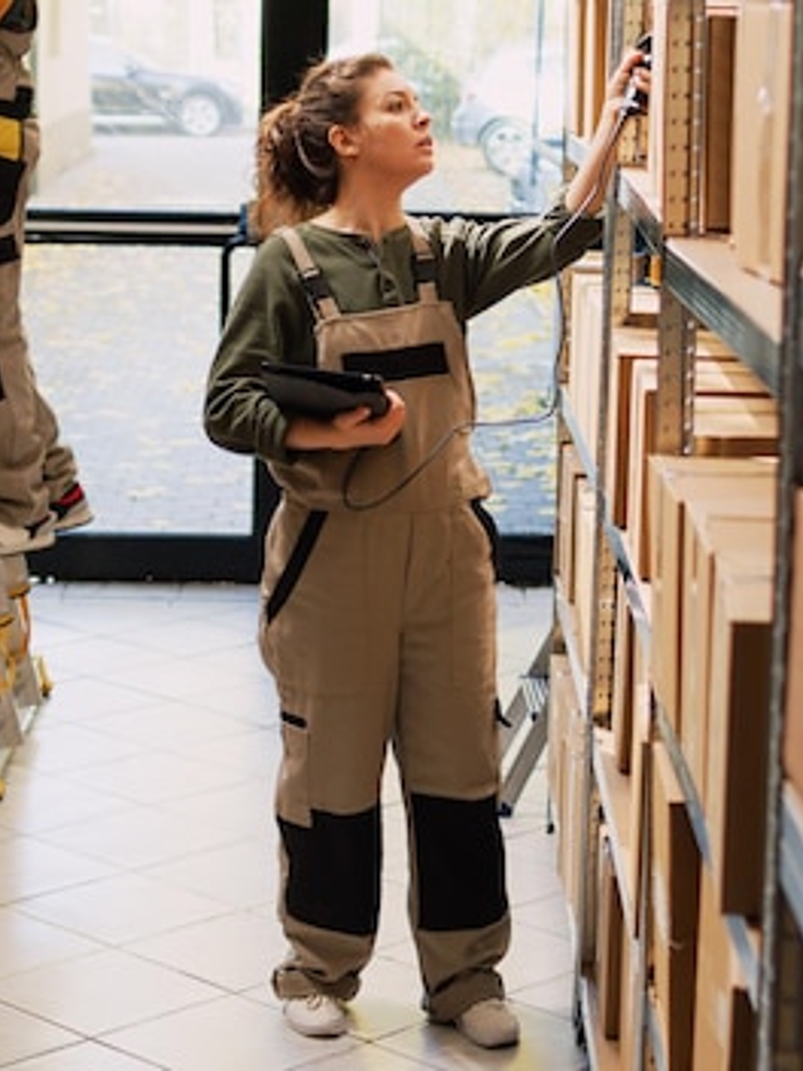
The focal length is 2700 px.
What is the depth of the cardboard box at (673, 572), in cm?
264.3
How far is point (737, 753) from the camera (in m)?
2.311
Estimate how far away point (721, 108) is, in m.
3.027
